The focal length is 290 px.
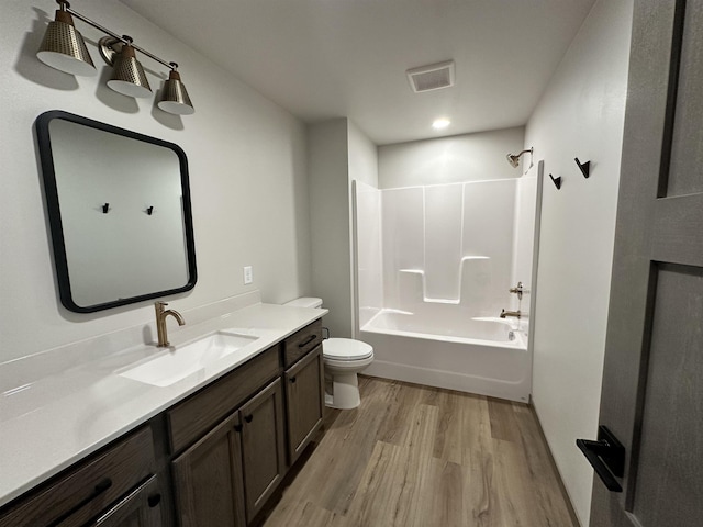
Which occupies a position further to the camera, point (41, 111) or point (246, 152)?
point (246, 152)

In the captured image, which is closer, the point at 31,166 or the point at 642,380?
the point at 642,380

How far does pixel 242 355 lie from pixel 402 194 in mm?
2648

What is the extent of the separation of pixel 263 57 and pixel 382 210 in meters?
2.06

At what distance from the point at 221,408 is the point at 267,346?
0.31m

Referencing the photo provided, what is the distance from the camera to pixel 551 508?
149cm

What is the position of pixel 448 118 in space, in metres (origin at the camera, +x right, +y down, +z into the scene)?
(0.88, -1.32, 2.65)

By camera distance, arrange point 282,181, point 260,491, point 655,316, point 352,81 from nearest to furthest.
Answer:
point 655,316 → point 260,491 → point 352,81 → point 282,181

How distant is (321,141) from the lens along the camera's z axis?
2691mm

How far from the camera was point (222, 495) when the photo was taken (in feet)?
3.77

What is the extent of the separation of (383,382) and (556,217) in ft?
6.41

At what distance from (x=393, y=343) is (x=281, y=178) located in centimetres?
178

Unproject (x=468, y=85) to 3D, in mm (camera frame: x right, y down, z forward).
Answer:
(823, -1256, 2055)

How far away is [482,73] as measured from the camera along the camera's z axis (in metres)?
1.90

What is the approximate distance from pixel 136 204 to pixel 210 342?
2.49 ft

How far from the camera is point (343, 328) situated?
2777mm

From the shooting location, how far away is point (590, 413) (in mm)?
1275

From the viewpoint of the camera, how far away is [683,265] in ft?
1.38

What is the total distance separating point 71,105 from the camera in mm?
1144

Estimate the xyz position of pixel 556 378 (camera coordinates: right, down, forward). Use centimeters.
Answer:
(122, 68, 174)

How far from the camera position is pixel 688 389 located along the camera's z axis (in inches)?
15.9

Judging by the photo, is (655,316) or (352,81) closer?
(655,316)

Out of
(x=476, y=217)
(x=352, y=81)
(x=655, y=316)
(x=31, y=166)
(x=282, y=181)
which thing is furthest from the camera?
(x=476, y=217)
